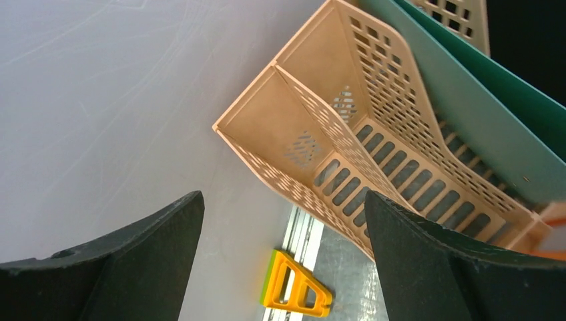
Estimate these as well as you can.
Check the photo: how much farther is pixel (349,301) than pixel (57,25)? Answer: My estimate is 26 cm.
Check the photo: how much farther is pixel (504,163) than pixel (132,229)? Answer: My estimate is 17 cm.
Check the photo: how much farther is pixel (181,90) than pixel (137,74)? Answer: My estimate is 4 cm.
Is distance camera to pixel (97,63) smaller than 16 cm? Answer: Nope.
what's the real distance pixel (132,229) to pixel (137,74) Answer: ~18 cm
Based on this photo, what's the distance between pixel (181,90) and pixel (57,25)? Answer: Roughly 11 cm.
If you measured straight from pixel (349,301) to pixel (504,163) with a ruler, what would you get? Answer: roughly 29 cm
